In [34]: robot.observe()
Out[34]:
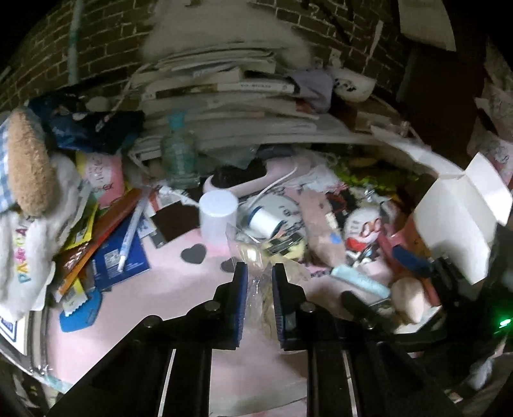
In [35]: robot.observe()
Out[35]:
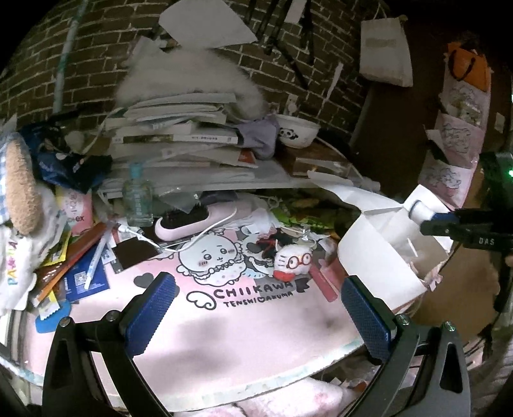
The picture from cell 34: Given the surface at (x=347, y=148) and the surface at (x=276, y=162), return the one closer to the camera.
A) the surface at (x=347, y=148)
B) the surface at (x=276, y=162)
B
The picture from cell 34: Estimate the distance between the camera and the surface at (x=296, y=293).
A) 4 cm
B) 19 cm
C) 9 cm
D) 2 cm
C
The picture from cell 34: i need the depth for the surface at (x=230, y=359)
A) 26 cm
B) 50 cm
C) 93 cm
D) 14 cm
D
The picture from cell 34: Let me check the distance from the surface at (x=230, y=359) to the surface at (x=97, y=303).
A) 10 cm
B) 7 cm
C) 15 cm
C
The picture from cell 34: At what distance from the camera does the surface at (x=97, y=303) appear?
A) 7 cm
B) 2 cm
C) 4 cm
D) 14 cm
D
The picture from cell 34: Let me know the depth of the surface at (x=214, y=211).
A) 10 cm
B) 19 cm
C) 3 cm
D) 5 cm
B
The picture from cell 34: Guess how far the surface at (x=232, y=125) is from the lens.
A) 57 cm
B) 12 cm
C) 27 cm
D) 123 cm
C
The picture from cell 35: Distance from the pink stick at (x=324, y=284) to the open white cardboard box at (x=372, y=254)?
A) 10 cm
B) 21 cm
A
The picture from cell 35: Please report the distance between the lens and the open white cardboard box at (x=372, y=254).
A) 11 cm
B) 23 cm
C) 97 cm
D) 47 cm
B
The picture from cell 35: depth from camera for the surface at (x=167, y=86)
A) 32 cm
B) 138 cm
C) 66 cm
A
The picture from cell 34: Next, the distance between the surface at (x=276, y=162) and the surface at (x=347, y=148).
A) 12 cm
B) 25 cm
B
